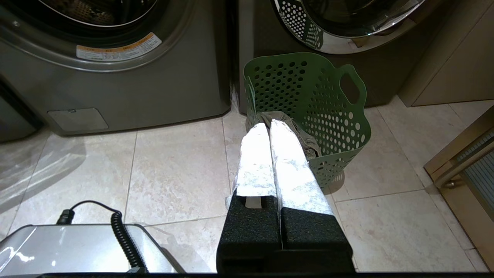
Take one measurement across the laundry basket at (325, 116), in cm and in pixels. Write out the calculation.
Actual size ≈ 40.1 cm
Endpoints: (262, 56), (360, 149)
Size in the image = √((360 - 262)² + (149 - 56)²) = 135 px
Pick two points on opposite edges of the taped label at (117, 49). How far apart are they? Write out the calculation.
Actual size ≈ 25.4 cm
Endpoints: (77, 57), (161, 42)
Size in the image = √((161 - 77)² + (57 - 42)²) = 85 px
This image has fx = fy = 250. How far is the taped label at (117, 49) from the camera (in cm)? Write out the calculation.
Distance = focal length × actual size / size in the image = 250 × 25.4 / 85 = 74.7 cm
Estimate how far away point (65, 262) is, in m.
0.482
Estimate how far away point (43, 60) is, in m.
0.698
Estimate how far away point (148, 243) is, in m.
0.518
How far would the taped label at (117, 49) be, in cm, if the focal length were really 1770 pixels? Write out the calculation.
Distance = focal length × actual size / size in the image = 1770 × 25.4 / 85 = 528.9 cm
